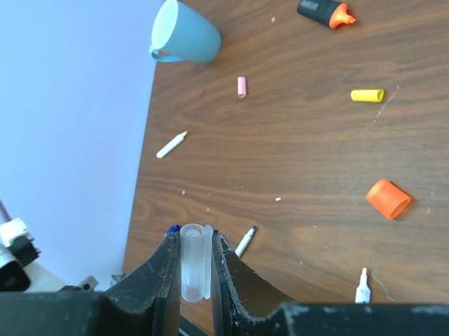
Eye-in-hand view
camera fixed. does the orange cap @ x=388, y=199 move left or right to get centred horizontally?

Left

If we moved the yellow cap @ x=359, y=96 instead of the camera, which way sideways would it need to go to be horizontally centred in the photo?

Left

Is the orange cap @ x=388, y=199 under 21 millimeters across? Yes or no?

No

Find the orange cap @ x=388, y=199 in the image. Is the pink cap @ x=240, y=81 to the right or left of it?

Left

